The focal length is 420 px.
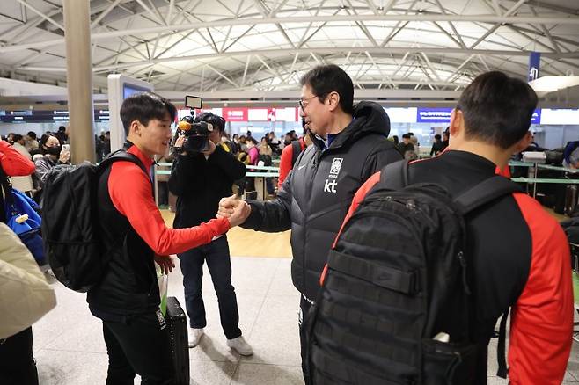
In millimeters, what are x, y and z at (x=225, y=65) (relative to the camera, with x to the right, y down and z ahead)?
(-3716, -7407, 24328)

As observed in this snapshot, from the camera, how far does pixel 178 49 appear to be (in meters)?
19.0

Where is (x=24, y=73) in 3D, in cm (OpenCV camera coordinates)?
(-1132, -509, 1781)

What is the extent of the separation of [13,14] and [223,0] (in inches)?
248

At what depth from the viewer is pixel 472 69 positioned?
84.6 feet

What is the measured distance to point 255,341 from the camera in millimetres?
3168

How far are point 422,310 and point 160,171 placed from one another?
635 centimetres

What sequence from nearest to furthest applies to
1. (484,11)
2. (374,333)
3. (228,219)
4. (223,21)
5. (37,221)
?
(374,333)
(228,219)
(37,221)
(223,21)
(484,11)

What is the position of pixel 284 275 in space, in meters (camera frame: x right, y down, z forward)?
(-0.05, 0.93, 4.65)

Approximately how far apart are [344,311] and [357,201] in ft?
1.33

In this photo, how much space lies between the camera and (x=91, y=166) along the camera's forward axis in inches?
68.6

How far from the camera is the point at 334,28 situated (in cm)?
1883

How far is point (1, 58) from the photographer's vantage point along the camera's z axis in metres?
15.7

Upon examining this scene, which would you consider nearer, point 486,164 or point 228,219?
point 486,164

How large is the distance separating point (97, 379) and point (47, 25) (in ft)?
46.7

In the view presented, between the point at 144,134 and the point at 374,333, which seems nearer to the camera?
the point at 374,333

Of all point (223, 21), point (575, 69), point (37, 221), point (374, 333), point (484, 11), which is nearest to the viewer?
point (374, 333)

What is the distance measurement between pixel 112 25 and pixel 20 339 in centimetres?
1507

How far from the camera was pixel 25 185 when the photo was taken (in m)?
6.23

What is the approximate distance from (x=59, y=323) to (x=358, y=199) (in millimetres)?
3147

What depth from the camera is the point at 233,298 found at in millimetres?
2965

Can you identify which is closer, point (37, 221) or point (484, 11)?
point (37, 221)

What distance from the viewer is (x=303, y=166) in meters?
1.97
